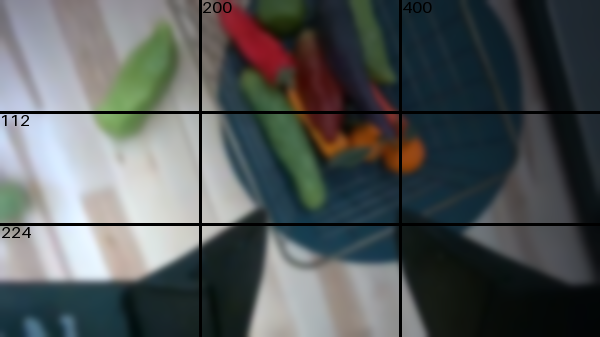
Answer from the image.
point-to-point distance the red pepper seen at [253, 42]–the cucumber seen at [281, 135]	9.9 centimetres
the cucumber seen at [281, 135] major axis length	16.5 centimetres
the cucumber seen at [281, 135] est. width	4.0 centimetres
